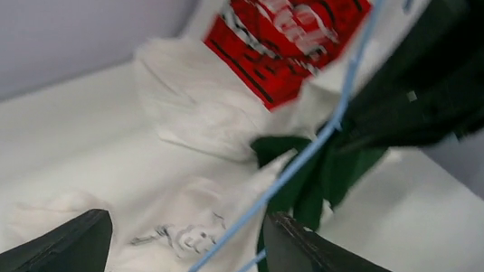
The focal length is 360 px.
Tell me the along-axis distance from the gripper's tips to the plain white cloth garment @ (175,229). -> About 15.1 centimeters
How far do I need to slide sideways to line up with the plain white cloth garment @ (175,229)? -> Left by 2.5 centimeters
